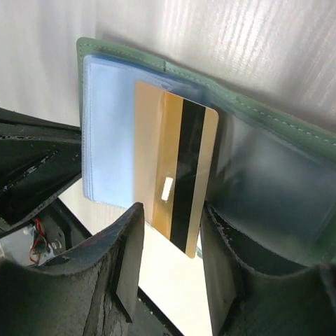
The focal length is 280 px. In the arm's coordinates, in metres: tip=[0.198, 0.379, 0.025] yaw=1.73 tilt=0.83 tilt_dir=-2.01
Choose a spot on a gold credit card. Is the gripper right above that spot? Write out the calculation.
Gold credit card: pixel (173, 182)
Spot straight below the gripper: (172, 207)
Gap right in the picture: about 0.001 m
Gap up in the picture: about 0.016 m
Picture right, in the arm's axes = (cos(yaw), sin(yaw)) = (cos(1.73), sin(1.73)) = (-0.159, 0.987)
Picture up, in the arm's axes = (-sin(yaw), cos(yaw)) = (-0.987, -0.159)
Move = gap right * picture right + gap up * picture up = 0.001 * (-0.159, 0.987) + 0.016 * (-0.987, -0.159) = (-0.016, -0.002) m
Goal = tip + move = (0.198, 0.379) + (-0.016, -0.002) = (0.182, 0.377) m
Distance to move = sqrt((-0.016)^2 + (-0.002)^2) = 0.016 m
Lined up (within 0.02 m)? 0.016 < 0.02, so yes
